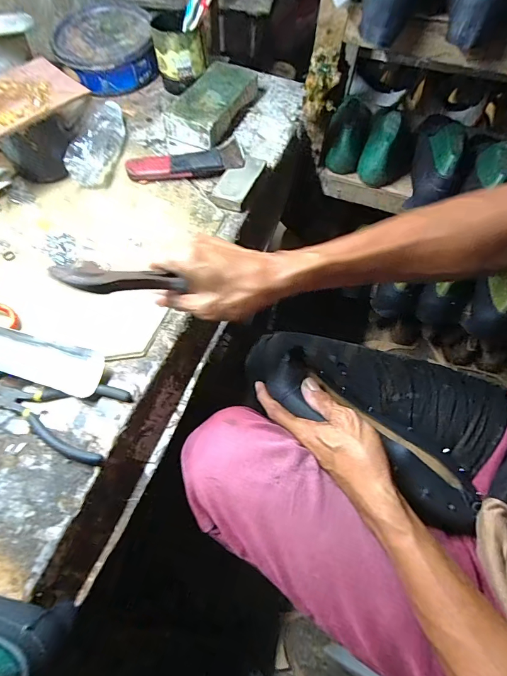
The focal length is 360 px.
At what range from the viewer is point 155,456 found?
1.361 ft

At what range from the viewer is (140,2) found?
2.711ft

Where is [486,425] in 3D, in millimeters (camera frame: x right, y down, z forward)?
(271, 103, 423)

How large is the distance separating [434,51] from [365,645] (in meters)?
0.706

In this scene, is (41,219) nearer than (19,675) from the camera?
No

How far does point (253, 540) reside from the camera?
0.349 metres

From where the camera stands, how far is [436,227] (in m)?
0.333

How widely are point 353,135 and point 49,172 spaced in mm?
523

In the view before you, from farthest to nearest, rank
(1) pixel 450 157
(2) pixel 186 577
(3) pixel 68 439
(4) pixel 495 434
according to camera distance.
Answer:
(2) pixel 186 577, (1) pixel 450 157, (4) pixel 495 434, (3) pixel 68 439

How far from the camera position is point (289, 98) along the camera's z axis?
67.6 cm

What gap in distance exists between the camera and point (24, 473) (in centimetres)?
35.2

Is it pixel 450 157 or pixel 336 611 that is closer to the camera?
pixel 336 611

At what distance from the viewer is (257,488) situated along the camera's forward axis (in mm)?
348

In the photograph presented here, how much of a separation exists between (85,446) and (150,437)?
0.075m

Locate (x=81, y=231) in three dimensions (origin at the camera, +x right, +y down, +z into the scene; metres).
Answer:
(-0.243, -0.150, 0.513)

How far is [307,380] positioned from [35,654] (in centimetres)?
32.7

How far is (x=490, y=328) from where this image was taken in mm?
841

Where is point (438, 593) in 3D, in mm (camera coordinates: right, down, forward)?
(145, 200, 282)

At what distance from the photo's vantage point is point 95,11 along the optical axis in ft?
2.306

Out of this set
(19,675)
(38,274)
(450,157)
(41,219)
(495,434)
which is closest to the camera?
(19,675)

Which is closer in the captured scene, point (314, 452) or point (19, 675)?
point (19, 675)

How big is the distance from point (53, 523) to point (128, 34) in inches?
31.47

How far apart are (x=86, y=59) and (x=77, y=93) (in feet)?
0.664
